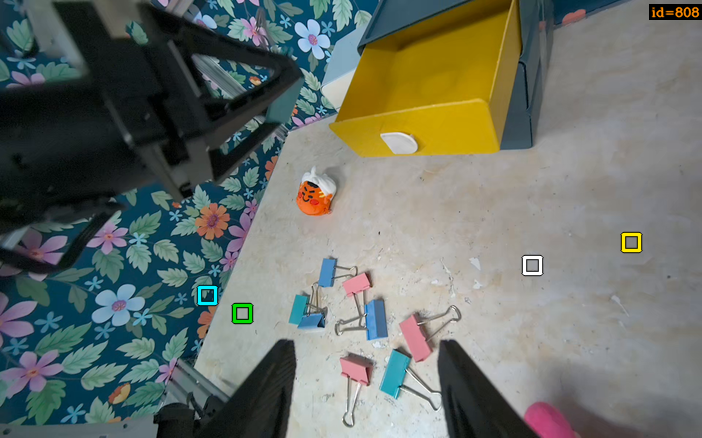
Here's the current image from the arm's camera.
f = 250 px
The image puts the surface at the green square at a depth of 59.4 centimetres.
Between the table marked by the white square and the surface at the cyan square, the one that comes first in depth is the table marked by the white square.
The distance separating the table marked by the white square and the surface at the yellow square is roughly 9.4 centimetres.
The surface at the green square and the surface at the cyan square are 23.6 centimetres apart.
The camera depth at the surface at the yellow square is 26.2 centimetres.
